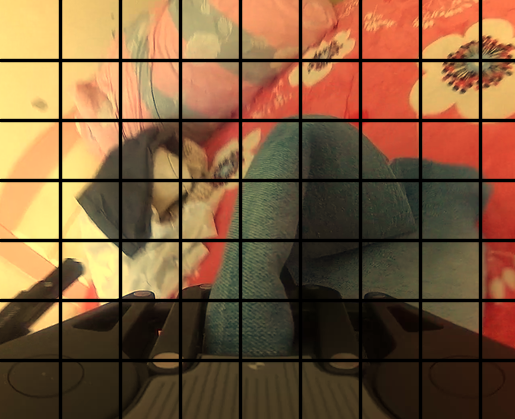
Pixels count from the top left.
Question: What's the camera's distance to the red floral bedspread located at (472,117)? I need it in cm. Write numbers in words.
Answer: Twenty-eight centimetres

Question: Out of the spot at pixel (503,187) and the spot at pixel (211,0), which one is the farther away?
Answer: The spot at pixel (211,0)

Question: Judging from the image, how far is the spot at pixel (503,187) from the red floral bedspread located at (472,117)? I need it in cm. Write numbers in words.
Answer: Twelve centimetres

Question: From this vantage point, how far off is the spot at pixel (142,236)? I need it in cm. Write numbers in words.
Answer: Sixty-four centimetres

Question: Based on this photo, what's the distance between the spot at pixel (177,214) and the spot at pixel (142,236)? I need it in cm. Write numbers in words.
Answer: Ten centimetres

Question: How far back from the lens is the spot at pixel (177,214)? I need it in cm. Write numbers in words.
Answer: Sixty-nine centimetres

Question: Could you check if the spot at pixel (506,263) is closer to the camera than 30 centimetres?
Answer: Yes

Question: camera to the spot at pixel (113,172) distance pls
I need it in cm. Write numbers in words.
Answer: Seventy-three centimetres

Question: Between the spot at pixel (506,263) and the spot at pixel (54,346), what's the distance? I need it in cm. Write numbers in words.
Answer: Twenty-seven centimetres

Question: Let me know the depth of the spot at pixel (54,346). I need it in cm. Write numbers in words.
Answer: Five centimetres

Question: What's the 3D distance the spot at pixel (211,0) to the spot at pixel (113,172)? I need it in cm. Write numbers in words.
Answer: Fifty-nine centimetres

